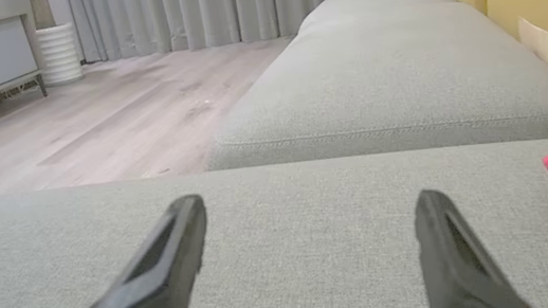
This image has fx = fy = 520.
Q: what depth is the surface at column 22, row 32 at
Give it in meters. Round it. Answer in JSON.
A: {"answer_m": 3.09}
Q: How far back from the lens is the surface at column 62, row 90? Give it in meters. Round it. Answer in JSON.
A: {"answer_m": 3.38}
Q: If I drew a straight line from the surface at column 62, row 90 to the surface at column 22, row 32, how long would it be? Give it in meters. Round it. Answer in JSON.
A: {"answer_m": 0.43}
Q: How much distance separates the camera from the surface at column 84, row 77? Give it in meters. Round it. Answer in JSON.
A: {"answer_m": 3.65}
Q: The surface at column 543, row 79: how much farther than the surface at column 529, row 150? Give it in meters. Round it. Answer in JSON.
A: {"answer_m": 0.29}
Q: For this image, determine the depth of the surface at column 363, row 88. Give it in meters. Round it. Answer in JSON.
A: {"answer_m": 0.79}
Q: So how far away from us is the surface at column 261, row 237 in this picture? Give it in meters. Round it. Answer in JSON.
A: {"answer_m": 0.37}
